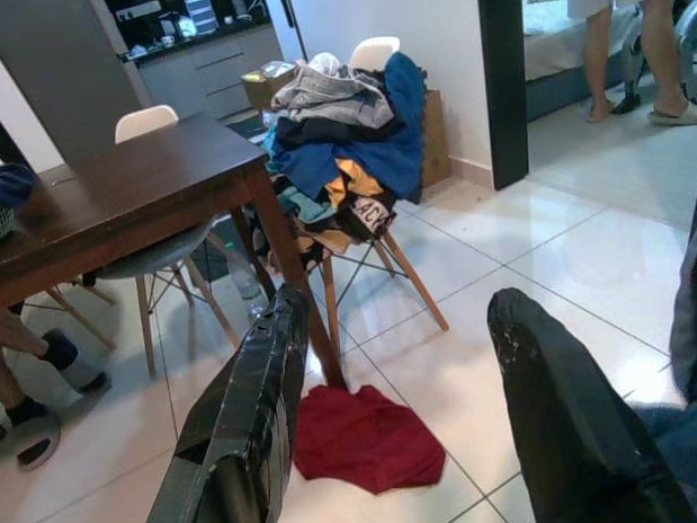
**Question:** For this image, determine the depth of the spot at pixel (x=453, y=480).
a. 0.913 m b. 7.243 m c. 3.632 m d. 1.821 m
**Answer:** a

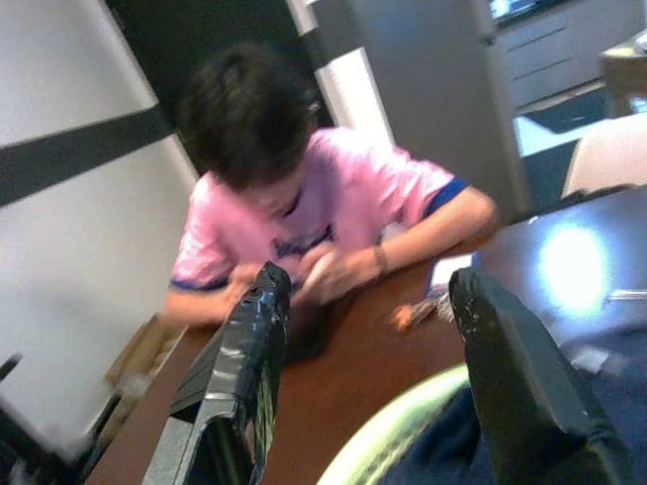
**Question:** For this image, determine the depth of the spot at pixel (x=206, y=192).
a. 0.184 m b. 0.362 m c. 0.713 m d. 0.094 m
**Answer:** c

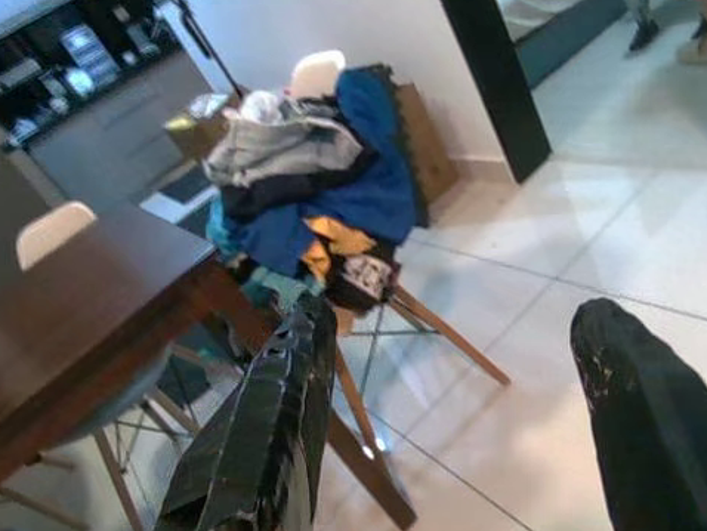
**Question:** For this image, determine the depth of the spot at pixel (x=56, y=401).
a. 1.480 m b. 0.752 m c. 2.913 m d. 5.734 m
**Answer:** b

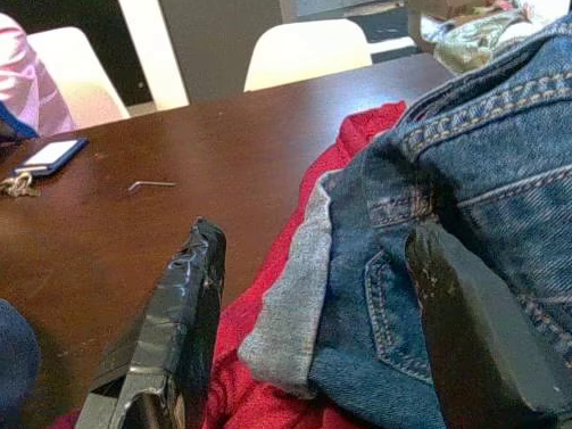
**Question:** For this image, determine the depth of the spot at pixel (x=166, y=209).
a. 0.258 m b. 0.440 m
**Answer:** b

